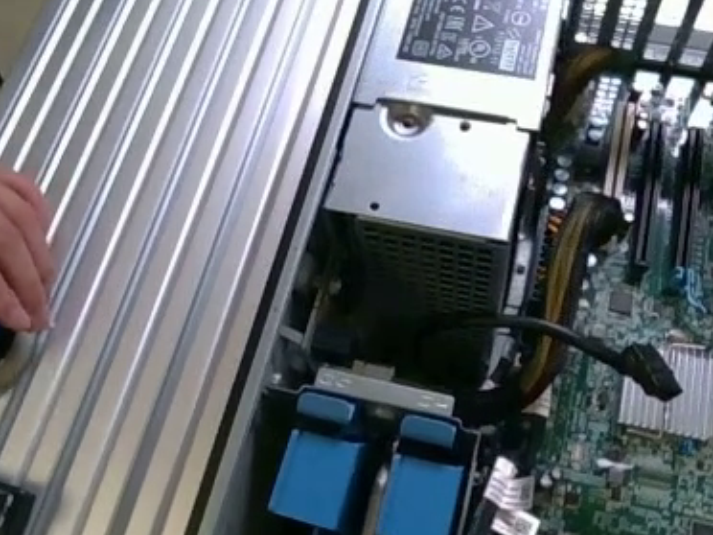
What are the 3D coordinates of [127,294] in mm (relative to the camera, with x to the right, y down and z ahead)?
(-132, 16, 443)

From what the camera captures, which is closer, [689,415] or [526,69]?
[526,69]

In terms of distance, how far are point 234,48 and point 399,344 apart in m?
0.26

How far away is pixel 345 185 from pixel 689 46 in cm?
27.1

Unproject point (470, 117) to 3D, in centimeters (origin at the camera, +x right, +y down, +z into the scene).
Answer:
(4.0, -5.2, 26.3)

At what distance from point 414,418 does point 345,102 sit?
0.372ft

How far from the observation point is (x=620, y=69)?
0.45 metres

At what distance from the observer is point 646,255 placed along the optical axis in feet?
1.26

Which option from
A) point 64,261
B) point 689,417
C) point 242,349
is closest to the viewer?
point 689,417

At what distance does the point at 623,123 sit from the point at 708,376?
148 millimetres

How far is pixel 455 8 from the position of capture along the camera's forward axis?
0.929ft

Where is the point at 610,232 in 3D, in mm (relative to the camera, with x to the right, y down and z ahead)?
(113, -15, 330)

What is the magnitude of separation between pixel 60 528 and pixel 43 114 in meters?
0.27

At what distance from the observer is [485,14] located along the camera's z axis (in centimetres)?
28.1

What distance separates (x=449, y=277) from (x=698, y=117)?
23.5 centimetres

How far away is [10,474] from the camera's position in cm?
40.3

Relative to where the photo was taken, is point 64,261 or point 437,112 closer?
point 437,112

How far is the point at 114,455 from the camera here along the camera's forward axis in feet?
1.32

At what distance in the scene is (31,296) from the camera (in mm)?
414

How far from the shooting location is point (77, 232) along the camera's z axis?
46.4 centimetres

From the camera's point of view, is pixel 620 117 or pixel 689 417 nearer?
pixel 689 417

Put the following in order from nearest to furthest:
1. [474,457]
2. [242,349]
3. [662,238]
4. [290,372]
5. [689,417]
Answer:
[474,457] < [290,372] < [689,417] < [662,238] < [242,349]

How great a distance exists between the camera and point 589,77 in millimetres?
372
